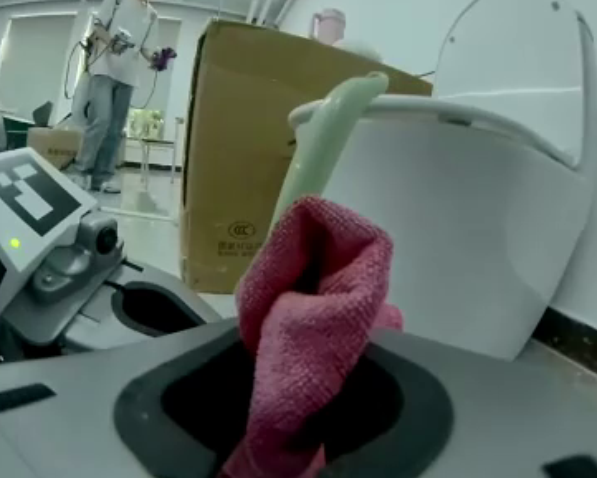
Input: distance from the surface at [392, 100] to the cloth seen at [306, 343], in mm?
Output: approx. 205 mm
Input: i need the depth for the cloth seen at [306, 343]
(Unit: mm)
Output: approx. 64 mm
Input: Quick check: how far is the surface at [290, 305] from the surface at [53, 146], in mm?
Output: approx. 3335 mm
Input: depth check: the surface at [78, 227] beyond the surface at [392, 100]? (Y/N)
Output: N
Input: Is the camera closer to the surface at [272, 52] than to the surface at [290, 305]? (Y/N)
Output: N
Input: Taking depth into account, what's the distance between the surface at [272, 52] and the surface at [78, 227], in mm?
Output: approx. 556 mm
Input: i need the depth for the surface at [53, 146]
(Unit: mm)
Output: approx. 1873 mm
